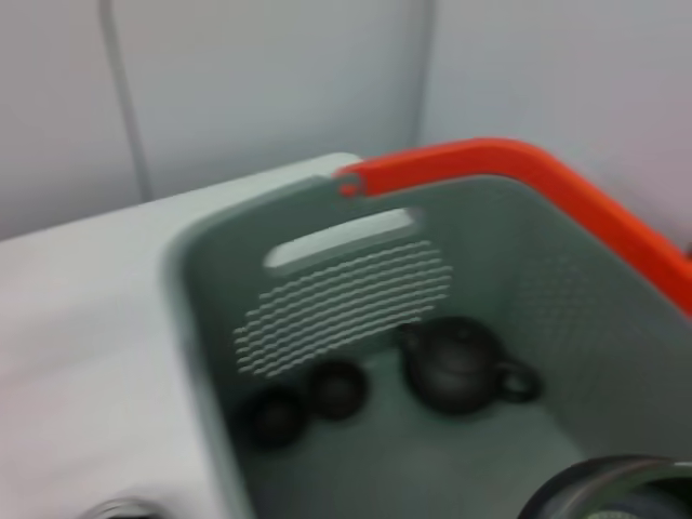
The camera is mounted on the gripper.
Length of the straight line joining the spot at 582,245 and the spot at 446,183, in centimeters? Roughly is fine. Estimated: 10 centimeters.
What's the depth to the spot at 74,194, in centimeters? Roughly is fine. I'd estimate 68 centimeters.
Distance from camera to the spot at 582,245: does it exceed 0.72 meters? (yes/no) No.
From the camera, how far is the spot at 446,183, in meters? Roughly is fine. The spot at 446,183 sits about 0.44 meters away.
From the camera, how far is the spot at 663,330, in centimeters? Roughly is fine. It's roughly 38 centimeters from the lens.
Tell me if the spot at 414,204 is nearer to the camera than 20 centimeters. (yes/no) No.
